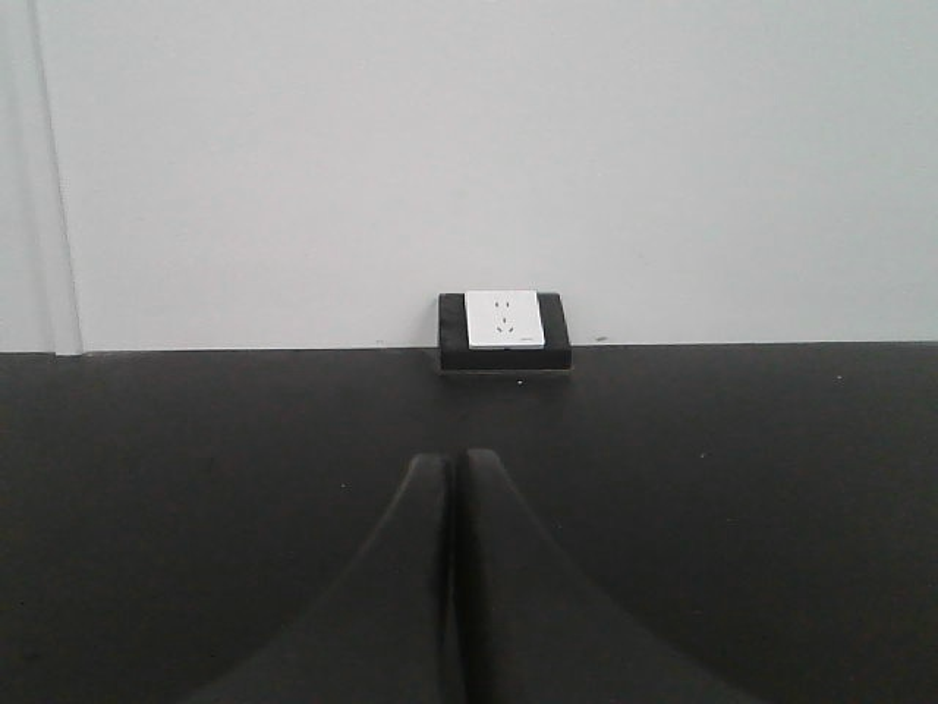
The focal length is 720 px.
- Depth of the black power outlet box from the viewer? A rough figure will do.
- approx. 812 millimetres
